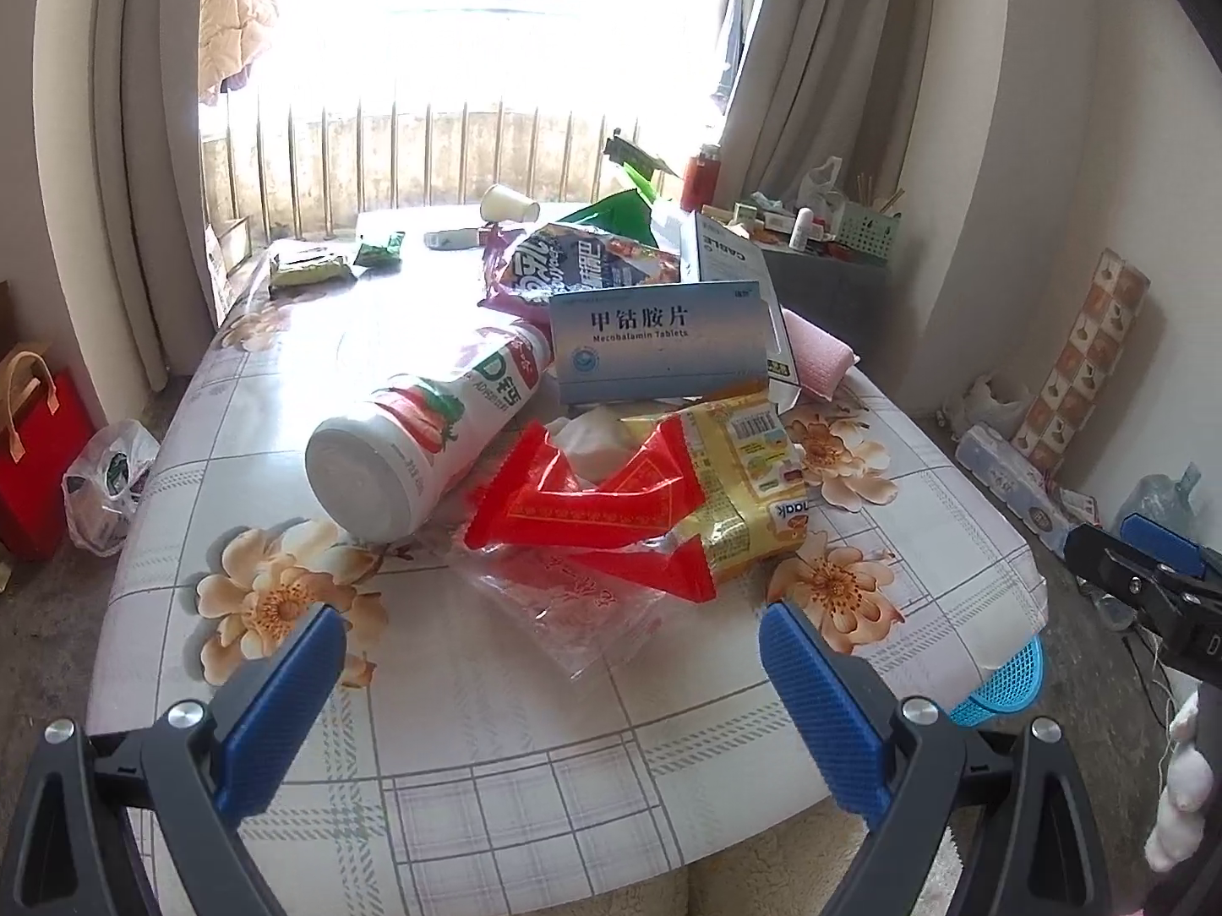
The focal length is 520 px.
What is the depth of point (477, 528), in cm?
22.0
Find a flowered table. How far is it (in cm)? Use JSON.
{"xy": [519, 738], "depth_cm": 18.0}
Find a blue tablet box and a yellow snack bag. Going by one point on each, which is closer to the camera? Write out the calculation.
Blue tablet box: at (662, 341), depth ≈ 30.2 cm
Yellow snack bag: at (747, 477), depth ≈ 26.4 cm
Comparison: 26.4 < 30.2
Closer: yellow snack bag
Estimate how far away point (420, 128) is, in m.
1.790
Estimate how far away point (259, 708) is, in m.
0.069
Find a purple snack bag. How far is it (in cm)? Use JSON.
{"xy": [578, 261], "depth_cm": 39.0}
